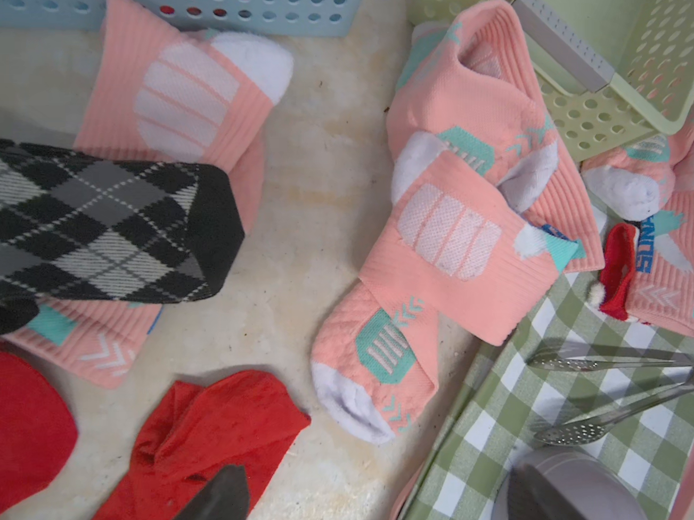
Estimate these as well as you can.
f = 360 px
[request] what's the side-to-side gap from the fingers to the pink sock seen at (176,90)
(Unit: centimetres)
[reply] left 10.1 cm
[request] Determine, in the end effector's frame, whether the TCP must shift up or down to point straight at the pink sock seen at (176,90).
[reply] up
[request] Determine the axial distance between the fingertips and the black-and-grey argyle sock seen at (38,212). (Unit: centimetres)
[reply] 11.1 cm
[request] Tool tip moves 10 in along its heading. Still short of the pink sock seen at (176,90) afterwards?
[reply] no
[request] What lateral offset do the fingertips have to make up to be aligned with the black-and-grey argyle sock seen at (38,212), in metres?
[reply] left 0.165 m
